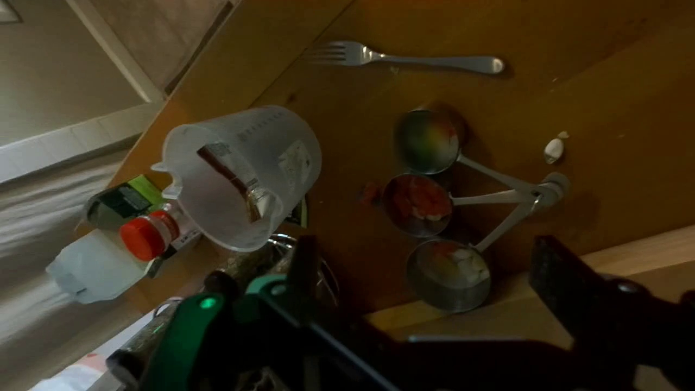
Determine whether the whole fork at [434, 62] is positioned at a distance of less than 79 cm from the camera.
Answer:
Yes.
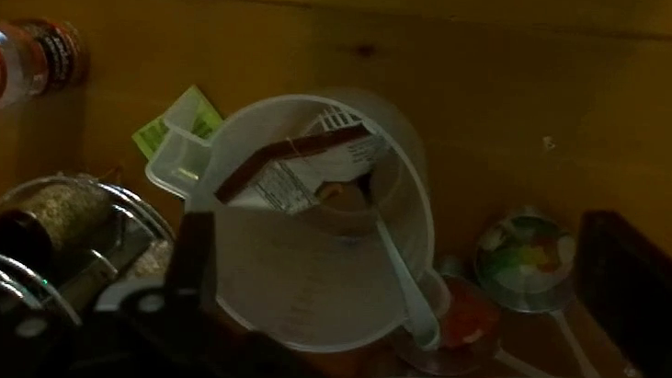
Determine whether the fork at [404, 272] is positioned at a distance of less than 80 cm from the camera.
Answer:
Yes.
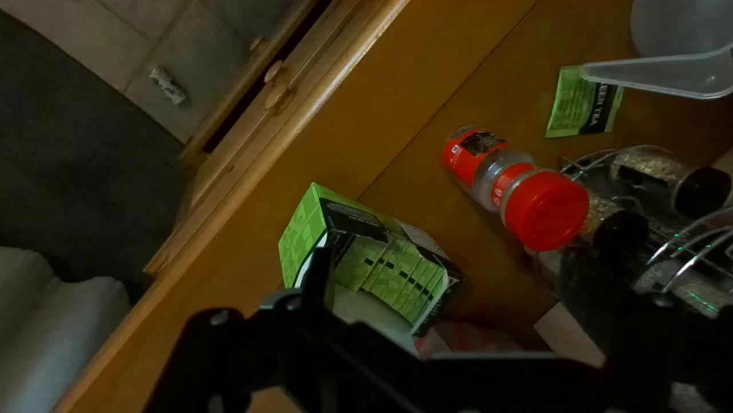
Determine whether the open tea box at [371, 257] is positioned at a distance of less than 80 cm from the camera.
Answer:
Yes.
